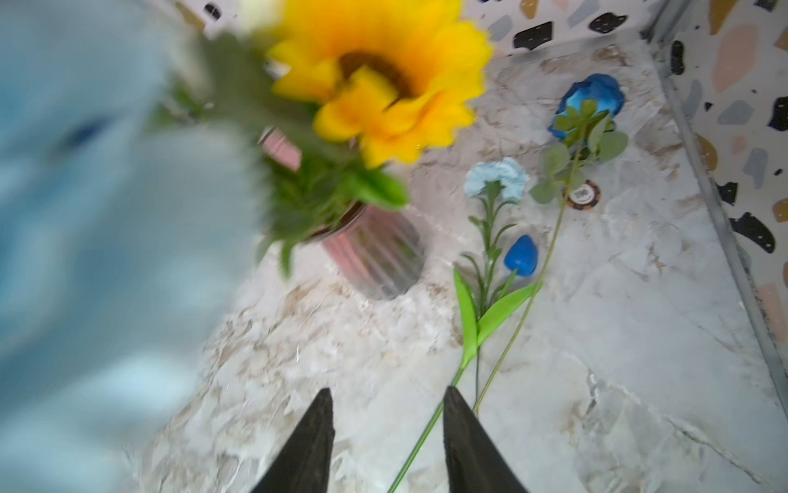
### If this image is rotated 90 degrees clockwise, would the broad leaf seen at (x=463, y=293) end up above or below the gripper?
Below.

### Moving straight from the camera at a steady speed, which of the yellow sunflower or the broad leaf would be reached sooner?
The yellow sunflower.

